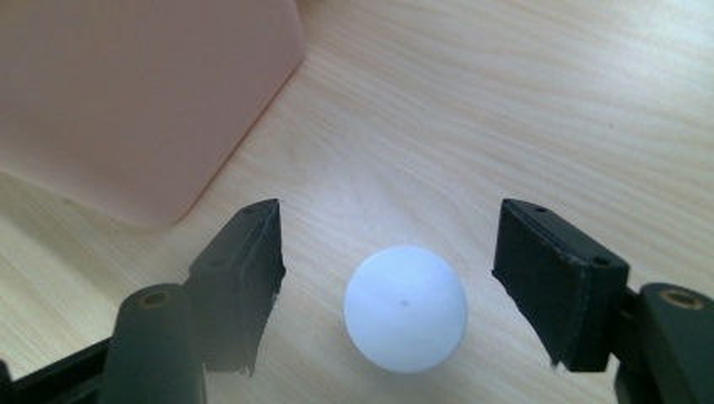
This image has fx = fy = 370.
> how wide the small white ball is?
4.0 cm
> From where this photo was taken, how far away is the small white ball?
12.1 cm
